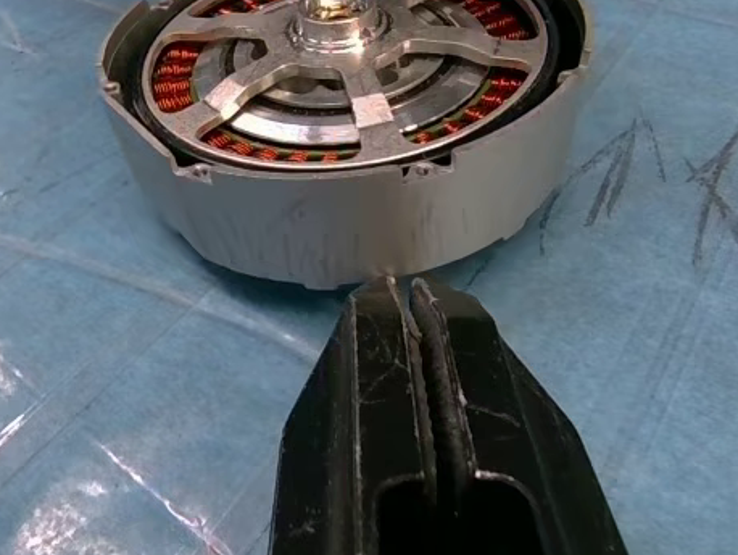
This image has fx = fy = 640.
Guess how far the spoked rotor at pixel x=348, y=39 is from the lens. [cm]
12.0
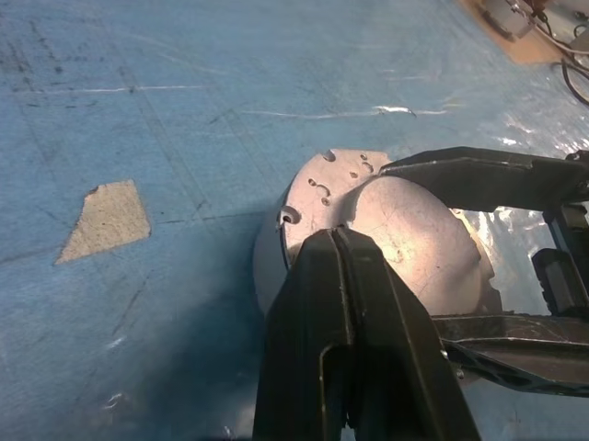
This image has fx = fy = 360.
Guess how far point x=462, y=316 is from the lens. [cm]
9.7
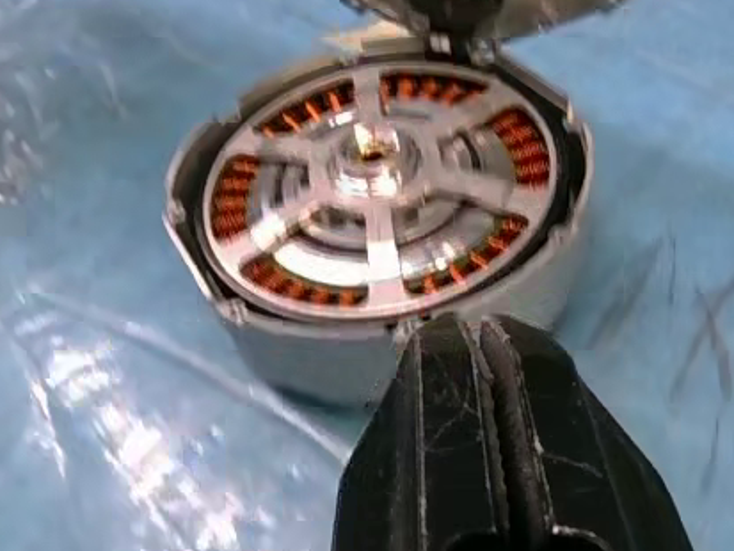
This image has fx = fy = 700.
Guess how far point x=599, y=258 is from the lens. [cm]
17.0
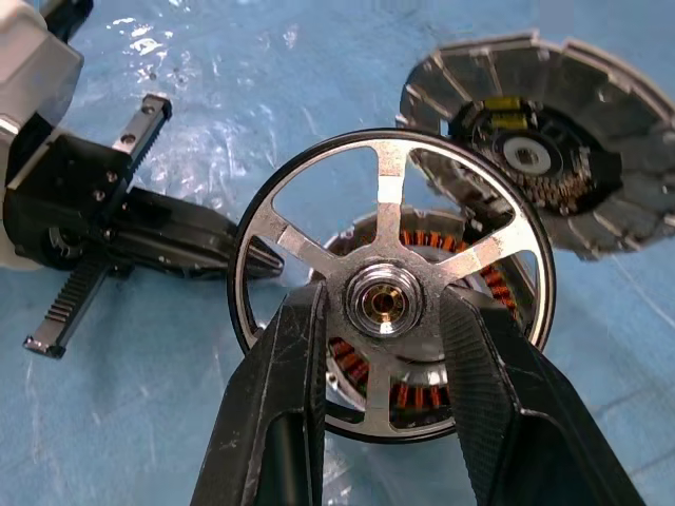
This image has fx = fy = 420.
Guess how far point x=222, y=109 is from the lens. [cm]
28.6
